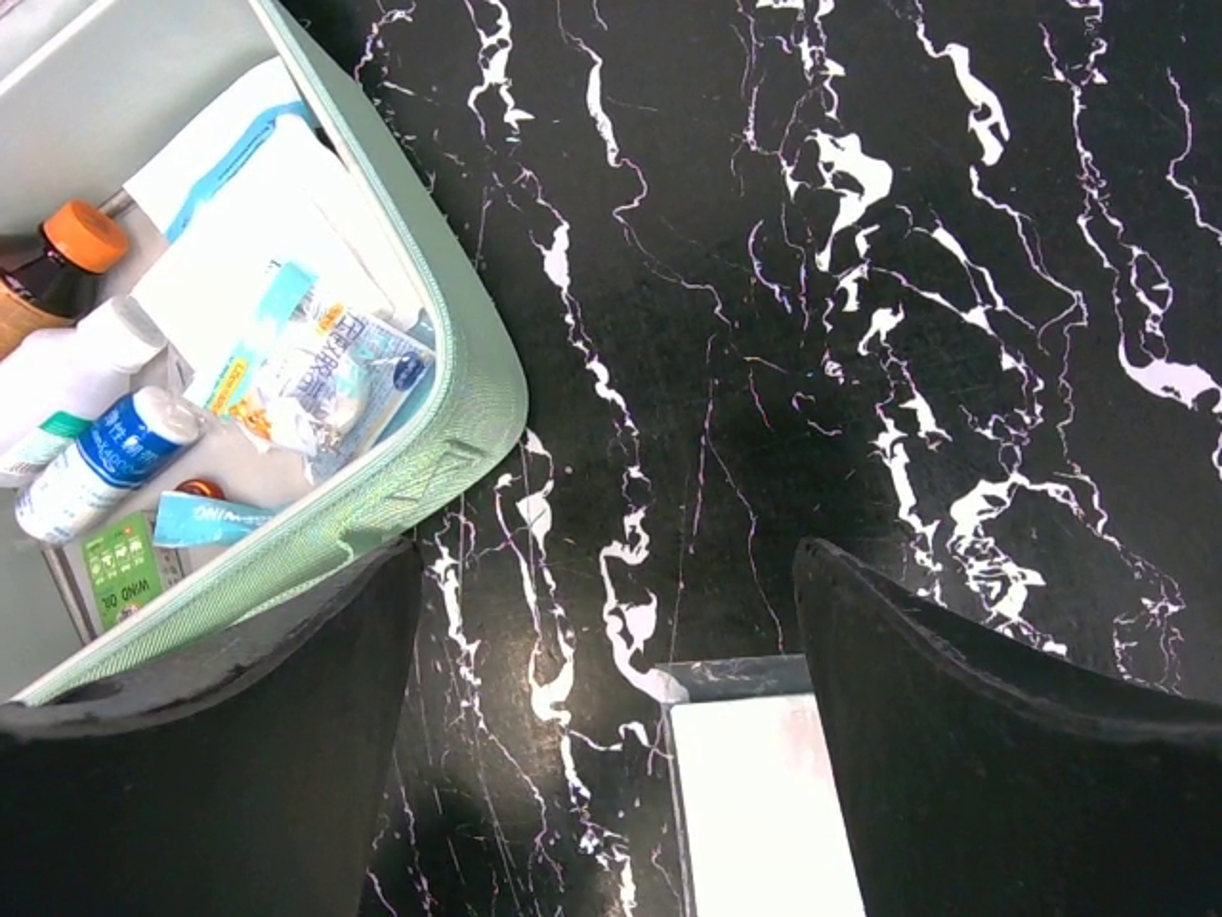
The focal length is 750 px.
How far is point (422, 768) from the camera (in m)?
0.318
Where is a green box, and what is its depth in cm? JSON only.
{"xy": [134, 572], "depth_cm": 32.5}
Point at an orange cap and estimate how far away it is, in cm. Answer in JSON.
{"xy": [86, 237], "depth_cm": 32.8}
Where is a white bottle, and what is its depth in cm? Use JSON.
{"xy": [65, 373], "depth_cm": 31.8}
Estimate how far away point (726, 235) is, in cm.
30.7
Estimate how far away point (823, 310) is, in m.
0.296
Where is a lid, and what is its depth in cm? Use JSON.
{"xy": [121, 335], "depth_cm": 31.9}
